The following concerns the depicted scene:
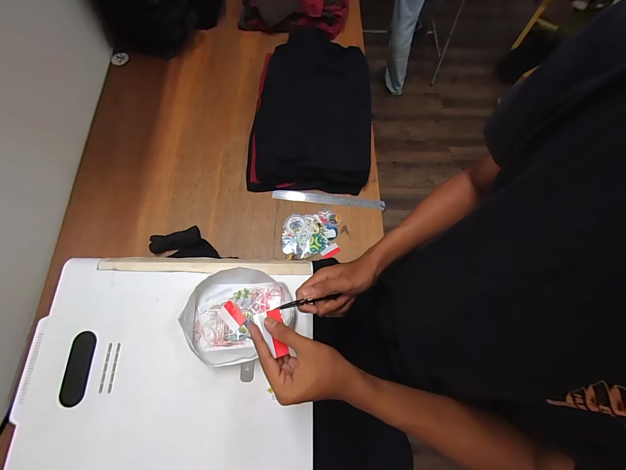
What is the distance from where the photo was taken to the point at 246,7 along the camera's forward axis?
0.955m

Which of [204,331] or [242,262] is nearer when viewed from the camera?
[204,331]

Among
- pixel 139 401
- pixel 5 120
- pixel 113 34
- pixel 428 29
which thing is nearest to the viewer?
pixel 139 401

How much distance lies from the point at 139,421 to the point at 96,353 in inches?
5.72

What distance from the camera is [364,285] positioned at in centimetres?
40.2

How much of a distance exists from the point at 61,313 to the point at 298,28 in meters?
1.082

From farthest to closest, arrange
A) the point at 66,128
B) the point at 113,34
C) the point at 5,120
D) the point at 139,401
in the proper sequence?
the point at 113,34 > the point at 66,128 > the point at 5,120 > the point at 139,401

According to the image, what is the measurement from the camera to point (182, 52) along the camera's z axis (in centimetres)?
98.1

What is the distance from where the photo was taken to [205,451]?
46.1cm

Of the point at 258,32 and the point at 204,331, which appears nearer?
the point at 204,331

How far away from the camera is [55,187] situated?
0.879 metres

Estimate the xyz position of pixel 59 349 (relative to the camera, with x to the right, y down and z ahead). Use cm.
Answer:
(-46.3, 20.9, 49.8)

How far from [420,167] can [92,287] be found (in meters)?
1.730

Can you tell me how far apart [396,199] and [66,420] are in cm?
161.0

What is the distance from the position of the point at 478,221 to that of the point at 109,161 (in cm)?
99.6

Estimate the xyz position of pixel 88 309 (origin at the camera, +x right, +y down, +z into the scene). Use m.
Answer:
(-0.427, 0.142, 0.519)

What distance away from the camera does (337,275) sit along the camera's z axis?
15.78 inches

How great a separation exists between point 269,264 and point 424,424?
1.215 ft

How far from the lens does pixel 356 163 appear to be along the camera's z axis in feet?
2.551

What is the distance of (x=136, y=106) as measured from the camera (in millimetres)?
890

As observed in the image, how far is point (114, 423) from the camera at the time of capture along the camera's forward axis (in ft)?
1.546

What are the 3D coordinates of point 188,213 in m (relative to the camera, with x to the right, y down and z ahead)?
(-0.348, -0.059, 0.765)
